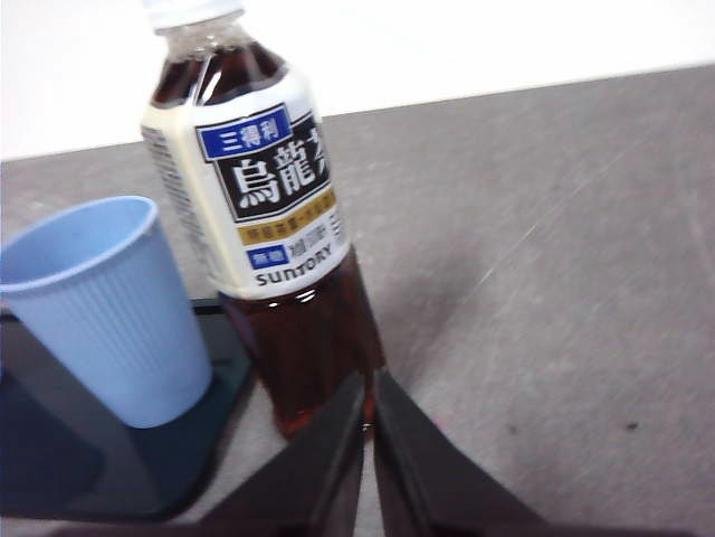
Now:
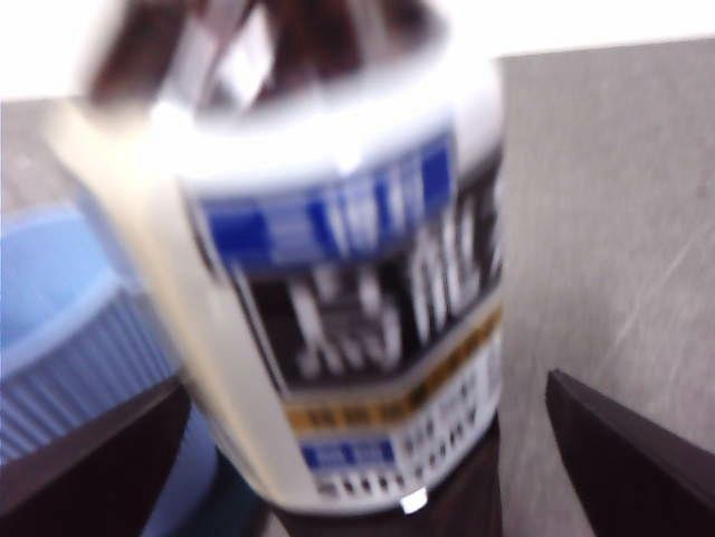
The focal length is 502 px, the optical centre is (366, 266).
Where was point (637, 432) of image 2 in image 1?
on the gripper
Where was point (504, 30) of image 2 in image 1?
[430, 78]
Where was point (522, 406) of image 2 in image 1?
[419, 319]
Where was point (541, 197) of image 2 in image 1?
[448, 195]
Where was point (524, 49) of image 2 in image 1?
[448, 92]
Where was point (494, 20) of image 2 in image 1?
[421, 71]
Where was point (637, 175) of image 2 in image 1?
[517, 175]
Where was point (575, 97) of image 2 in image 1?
[482, 125]
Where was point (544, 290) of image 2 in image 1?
[442, 252]
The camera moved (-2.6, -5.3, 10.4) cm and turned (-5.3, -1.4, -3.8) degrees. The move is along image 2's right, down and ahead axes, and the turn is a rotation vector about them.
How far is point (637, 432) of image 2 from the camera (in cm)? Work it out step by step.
Same point in image 1: it moves with the camera, so can't triangulate
Depth by eye ≈ 9.0 cm
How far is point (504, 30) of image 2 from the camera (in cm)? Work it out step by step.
Same point in image 1: (430, 78)
Lens distortion: small
Without the rotation = (430, 78) rotated by (5.3, 1.4, 3.8) degrees = (460, 28)
Shift in x = 460 − 504 = -44 px
Pixels from centre = 460 − 366 = 94 px
Depth = (focal length × move right − pixels from centre × move ahead) ÷ shift = (502 × (-2.6) − 94 × 10.4) ÷ (-44) = (-1305.2 − 977.6) ÷ (-44) = -2282.8 ÷ (-44) = 51.9 cm
